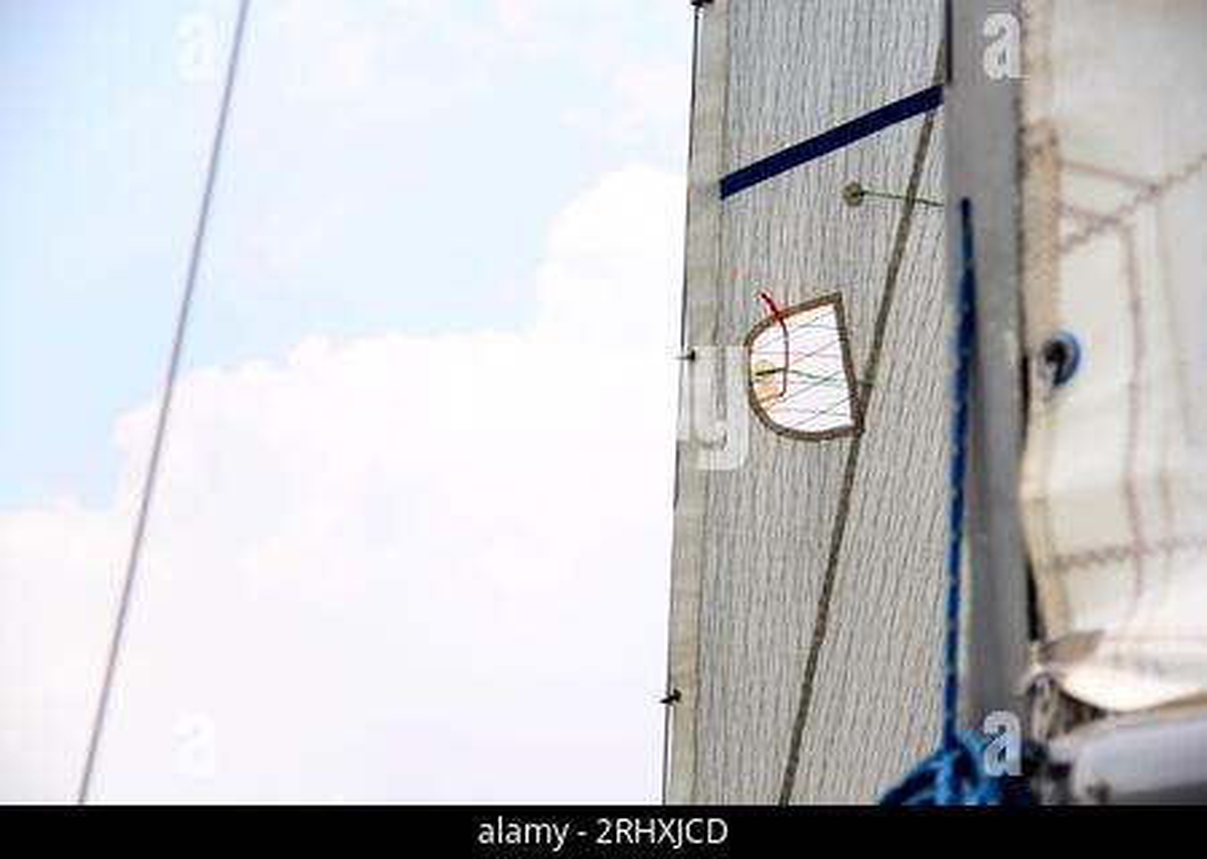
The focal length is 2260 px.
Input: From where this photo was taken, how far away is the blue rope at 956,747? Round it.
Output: Estimated at 359 centimeters.
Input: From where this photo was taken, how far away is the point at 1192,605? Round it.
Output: Estimated at 356 centimeters.
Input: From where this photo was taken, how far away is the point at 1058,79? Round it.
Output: Estimated at 383 centimeters.
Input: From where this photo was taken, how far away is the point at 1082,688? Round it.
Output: Estimated at 353 centimeters.
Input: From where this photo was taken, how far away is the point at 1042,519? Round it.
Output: Estimated at 364 centimeters.
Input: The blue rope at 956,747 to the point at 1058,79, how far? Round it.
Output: Just about 114 centimeters.
